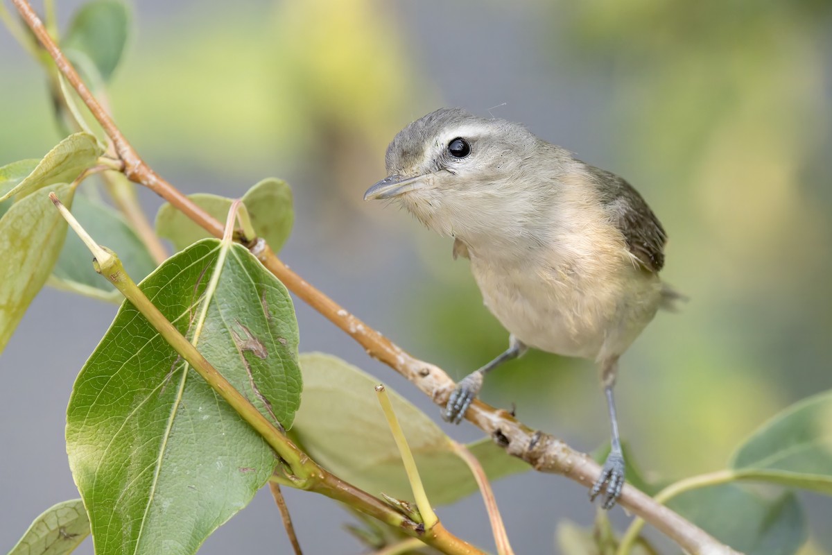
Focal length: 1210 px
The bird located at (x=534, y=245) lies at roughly 23.0 centimetres from the camera.
